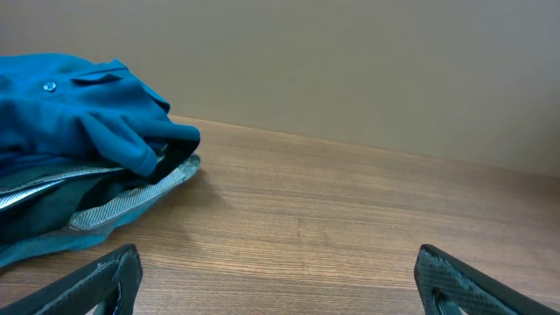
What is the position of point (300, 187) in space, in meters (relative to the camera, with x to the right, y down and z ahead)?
(0.032, 0.047, 0.455)

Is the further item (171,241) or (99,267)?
(171,241)

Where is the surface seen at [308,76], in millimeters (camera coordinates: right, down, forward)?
(55, -163, 568)

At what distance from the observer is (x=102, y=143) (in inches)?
9.30

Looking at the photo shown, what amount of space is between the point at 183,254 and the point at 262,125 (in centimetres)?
36.9

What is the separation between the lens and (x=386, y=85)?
584mm

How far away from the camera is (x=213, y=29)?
51.4 cm

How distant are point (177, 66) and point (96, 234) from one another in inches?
14.60

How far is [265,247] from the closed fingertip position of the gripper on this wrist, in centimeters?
24.7

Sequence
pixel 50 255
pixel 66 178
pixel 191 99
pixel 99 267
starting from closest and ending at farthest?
pixel 99 267, pixel 66 178, pixel 50 255, pixel 191 99

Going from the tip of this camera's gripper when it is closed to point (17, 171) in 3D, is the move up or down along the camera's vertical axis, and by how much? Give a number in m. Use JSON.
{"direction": "up", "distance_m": 0.024}

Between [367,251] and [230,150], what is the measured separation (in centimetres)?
28.6

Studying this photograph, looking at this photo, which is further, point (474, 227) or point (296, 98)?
point (296, 98)

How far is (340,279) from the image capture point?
313mm

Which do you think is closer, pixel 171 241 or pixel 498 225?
pixel 171 241

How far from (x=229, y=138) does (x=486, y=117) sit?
0.570 metres

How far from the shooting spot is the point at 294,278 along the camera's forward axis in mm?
302

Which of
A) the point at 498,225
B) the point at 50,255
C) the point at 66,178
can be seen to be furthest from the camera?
the point at 498,225

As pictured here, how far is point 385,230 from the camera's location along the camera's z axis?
1.325 ft

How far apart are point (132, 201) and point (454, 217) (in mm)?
483

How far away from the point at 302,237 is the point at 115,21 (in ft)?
1.608

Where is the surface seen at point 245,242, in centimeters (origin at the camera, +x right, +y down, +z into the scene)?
(-4.1, 9.8, 33.0)

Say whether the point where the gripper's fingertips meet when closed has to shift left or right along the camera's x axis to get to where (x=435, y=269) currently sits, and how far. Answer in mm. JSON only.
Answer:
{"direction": "right", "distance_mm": 47}

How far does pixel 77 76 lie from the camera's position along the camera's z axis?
0.311 meters

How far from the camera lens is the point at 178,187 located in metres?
0.393

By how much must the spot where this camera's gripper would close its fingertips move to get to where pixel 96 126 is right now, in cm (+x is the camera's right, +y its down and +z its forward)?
(-15.2, -6.0, 13.9)

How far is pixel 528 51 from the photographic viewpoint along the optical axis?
56.0 centimetres
